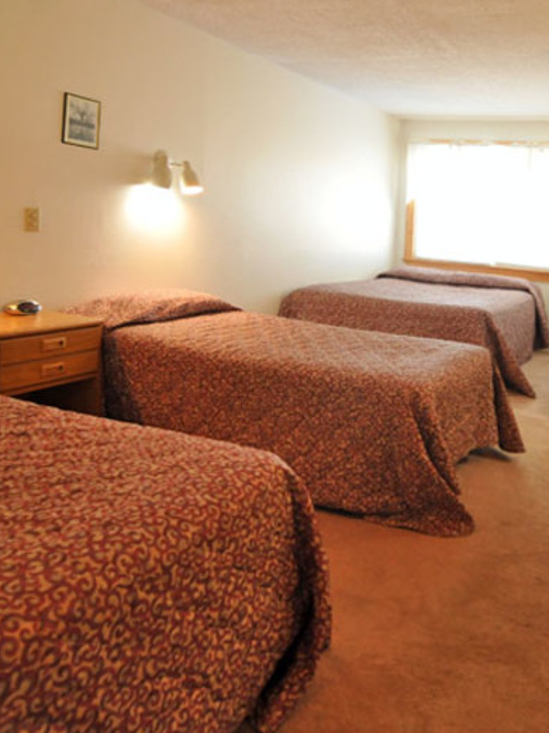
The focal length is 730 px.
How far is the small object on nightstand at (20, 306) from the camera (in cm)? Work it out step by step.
Edge pixels: (2, 308), (42, 307)
Actual size ≈ 17.9 cm
Size in the image = sqrt((42 - 2)^2 + (308 - 307)^2) = 40 px
Depth = focal length * actual size / size in the image = 730 * 17.9 / 40 = 326.7 cm
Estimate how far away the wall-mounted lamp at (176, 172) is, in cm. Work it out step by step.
Edge pixels: (151, 171), (203, 186)
Actual size ≈ 30.5 cm
Size in the image = sqrt((203 - 151)^2 + (186 - 171)^2) = 54 px
Depth = focal length * actual size / size in the image = 730 * 30.5 / 54 = 412.3 cm
